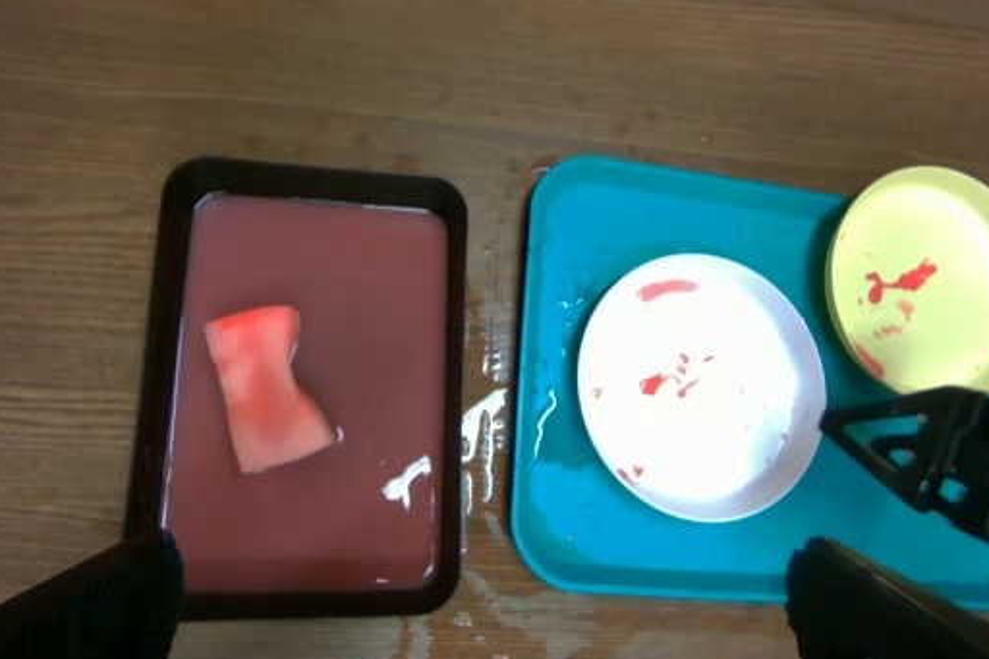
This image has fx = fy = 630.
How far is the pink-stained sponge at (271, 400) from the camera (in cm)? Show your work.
Actual size ≈ 9.4 cm
Endpoints: (245, 311), (290, 461)
Size in pixels = sqrt((290 - 245)^2 + (461 - 311)^2) = 157 px
Distance = focal length * actual size / size in pixels = 630 * 9.4 / 157 = 37.7 cm
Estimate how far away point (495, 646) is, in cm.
40.2
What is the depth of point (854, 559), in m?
0.082
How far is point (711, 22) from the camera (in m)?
0.524
